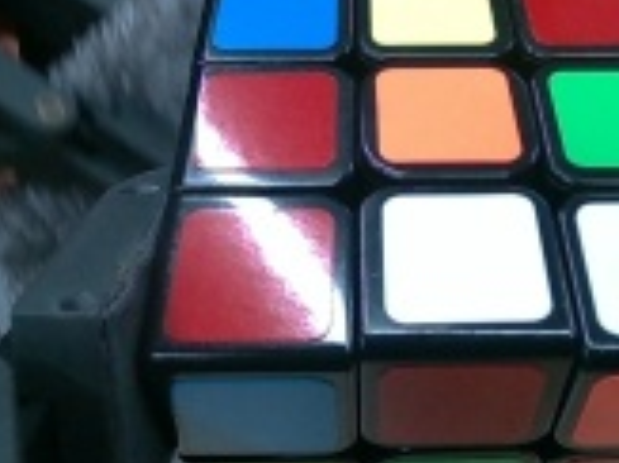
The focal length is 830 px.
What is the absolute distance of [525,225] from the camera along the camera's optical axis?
0.080 metres

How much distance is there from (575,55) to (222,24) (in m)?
0.042

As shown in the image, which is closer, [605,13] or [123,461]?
[123,461]

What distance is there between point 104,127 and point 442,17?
0.081 m

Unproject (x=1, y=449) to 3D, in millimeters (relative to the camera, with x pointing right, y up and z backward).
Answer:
(-21, -15, -60)

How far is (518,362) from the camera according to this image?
7.4cm

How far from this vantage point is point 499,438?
0.274 ft

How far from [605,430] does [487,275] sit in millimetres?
21

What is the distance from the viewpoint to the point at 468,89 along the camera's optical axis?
3.55 inches

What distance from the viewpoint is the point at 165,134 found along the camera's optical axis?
159 mm

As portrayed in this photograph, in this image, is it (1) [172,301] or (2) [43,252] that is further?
(2) [43,252]

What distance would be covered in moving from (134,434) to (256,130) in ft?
0.108

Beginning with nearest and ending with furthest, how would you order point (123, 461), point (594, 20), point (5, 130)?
1. point (123, 461)
2. point (594, 20)
3. point (5, 130)

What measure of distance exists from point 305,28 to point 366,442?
0.048 meters

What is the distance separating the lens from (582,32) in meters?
0.093

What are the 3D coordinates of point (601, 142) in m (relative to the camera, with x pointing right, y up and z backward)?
(0.031, 0.009, -0.085)

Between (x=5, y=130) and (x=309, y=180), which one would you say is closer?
(x=309, y=180)

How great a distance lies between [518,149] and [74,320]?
4.7cm

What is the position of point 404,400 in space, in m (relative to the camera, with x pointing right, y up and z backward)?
(0.009, -0.016, -0.078)

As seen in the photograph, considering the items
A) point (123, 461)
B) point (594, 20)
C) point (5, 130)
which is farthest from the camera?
point (5, 130)

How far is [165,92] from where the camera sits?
15.8cm

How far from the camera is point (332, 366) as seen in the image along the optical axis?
0.242ft

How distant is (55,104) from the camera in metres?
0.157
